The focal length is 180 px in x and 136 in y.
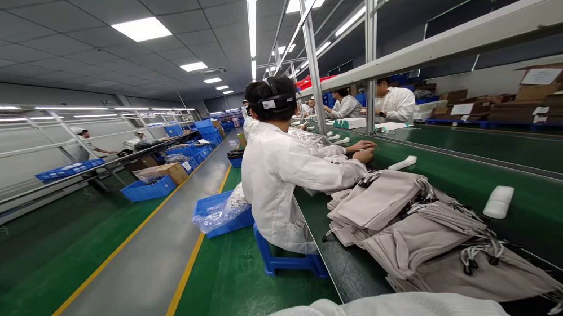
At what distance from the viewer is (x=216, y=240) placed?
1.411 m

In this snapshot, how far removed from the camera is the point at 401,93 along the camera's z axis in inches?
67.86

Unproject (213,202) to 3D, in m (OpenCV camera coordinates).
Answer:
(-0.699, 0.603, 1.761)

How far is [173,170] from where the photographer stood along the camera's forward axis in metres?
3.236

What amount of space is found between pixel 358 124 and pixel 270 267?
1.596 meters

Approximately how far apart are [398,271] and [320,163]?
405 millimetres

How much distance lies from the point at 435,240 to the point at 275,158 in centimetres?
46.7

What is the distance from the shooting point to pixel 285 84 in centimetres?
63.2

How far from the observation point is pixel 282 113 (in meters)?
0.702

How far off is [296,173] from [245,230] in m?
1.257

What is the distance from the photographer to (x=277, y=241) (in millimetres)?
779

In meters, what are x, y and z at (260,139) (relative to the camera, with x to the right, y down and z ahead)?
(-0.073, -0.081, 0.635)

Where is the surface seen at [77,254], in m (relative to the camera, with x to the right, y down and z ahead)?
(-2.067, 1.294, 1.641)

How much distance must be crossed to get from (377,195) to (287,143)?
1.030 ft

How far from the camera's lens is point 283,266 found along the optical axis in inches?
37.04

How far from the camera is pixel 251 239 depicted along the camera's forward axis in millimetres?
1377

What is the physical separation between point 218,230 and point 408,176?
1.570 m

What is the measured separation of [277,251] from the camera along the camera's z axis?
116.0 centimetres
